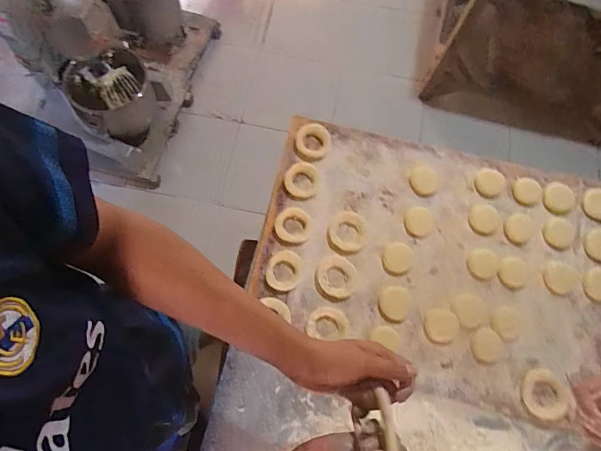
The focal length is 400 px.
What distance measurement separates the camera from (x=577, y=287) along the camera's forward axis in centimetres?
67.4

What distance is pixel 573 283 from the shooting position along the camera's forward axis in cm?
67.7

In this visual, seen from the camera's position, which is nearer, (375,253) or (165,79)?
(375,253)

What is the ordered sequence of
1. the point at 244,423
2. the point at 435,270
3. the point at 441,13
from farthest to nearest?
1. the point at 441,13
2. the point at 435,270
3. the point at 244,423

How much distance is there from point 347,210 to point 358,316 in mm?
179

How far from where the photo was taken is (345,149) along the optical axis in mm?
729

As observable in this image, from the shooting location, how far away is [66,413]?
339 mm

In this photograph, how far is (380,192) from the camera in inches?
27.97

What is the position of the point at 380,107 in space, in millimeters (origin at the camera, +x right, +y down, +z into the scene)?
(375, -558, 1905)

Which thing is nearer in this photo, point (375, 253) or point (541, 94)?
point (375, 253)

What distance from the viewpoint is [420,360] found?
634 millimetres

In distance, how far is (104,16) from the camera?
43.97 inches

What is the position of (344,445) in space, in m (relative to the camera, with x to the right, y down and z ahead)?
(0.049, 0.246, 0.451)

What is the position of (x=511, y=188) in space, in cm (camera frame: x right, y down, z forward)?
(38.2, -6.7, 73.5)

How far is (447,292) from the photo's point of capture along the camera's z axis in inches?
26.56

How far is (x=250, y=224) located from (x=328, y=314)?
103.7 cm

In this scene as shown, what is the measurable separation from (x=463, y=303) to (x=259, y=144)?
1.266m

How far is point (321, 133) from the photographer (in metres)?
0.729

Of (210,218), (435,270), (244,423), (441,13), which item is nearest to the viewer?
(244,423)

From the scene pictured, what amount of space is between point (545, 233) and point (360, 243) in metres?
0.324

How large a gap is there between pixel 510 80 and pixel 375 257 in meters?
1.461

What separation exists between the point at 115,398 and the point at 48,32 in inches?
41.51

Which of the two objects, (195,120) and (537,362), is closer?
(537,362)
